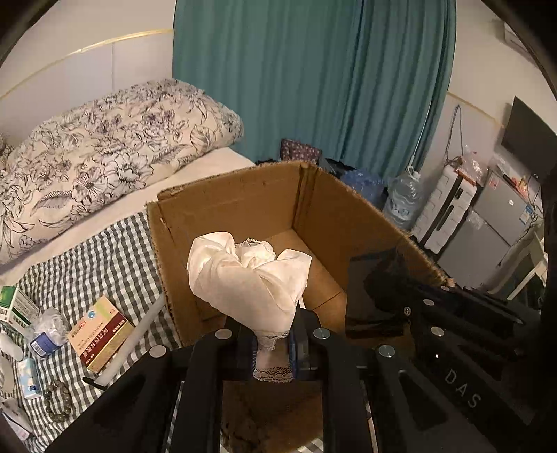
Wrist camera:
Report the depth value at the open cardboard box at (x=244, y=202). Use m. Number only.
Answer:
0.298
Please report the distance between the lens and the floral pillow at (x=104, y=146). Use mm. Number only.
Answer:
402
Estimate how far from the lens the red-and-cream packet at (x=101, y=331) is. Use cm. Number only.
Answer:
20.8
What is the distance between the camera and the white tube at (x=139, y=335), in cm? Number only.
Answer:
23.7
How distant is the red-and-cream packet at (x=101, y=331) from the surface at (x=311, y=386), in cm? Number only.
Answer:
29.2
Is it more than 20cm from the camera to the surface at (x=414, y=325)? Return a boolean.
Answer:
False
